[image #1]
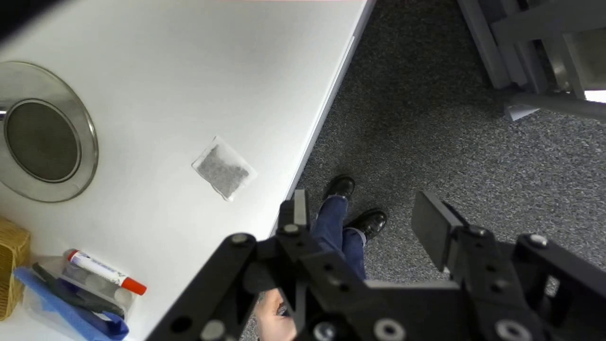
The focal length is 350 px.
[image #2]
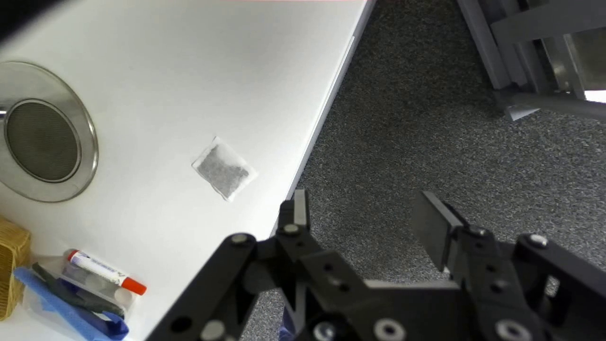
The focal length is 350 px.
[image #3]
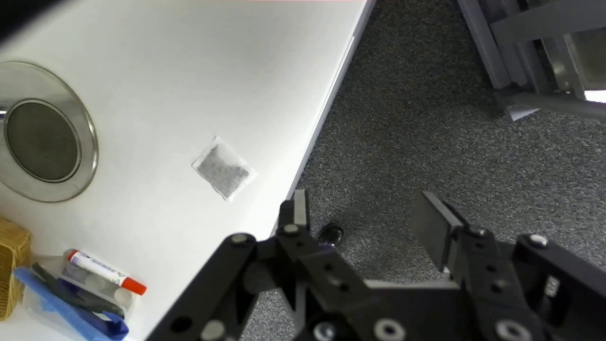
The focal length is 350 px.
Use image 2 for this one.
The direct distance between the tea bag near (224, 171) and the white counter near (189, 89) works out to 12.1 centimetres.
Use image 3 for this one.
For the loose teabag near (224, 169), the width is 7.7 centimetres.
